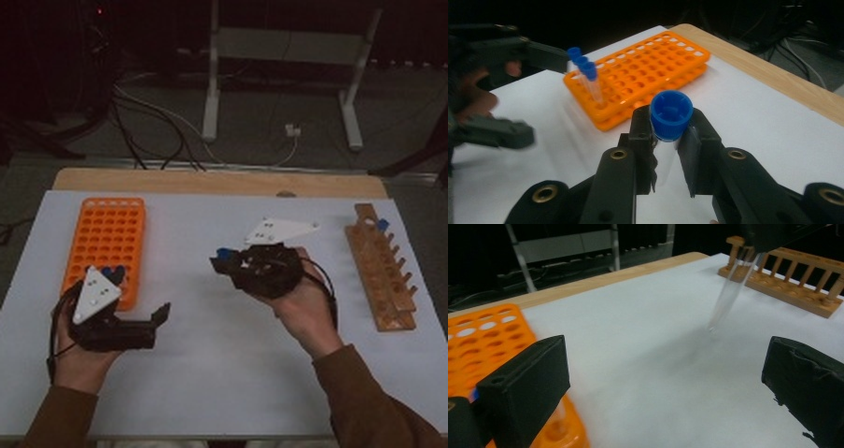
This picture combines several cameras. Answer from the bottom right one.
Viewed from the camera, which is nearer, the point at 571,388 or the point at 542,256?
the point at 571,388

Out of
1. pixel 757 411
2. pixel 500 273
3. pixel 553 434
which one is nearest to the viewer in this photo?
pixel 553 434

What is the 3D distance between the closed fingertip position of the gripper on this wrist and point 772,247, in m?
0.10

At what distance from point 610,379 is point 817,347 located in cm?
31.5

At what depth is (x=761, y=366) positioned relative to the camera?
276mm

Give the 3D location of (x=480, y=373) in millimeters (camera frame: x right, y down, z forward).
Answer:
(-160, 36, 194)

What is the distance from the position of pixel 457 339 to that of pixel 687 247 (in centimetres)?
144.0

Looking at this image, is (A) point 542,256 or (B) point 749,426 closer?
(B) point 749,426

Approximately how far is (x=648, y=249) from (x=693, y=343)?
8.108 ft

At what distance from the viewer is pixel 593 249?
1.73 metres

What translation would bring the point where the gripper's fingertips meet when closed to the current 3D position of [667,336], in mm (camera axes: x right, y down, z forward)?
(23, -7, 203)

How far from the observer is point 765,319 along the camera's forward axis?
1.179 feet

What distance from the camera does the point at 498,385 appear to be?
0.05 meters

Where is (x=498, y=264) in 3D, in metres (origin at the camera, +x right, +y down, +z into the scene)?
(-1.238, -0.605, 1.690)

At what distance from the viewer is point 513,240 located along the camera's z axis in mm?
1336

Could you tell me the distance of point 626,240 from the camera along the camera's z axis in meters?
2.31

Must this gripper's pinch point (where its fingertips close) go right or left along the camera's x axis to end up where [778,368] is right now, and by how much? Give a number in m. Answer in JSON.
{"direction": "right", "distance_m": 0.041}

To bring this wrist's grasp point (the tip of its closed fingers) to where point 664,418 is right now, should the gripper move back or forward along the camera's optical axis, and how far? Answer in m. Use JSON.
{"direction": "forward", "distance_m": 0.102}

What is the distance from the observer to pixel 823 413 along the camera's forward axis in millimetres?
61

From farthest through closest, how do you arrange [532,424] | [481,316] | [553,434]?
[481,316]
[553,434]
[532,424]

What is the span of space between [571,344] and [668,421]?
0.18 metres

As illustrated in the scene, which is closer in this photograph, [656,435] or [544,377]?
[544,377]

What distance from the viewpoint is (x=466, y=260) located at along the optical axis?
1.33 m

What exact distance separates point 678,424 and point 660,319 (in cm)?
18.5

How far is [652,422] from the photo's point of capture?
0.21 m

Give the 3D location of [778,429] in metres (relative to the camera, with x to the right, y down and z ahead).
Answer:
(0.139, 0.098, 0.210)

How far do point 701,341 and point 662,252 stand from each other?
239.0 centimetres
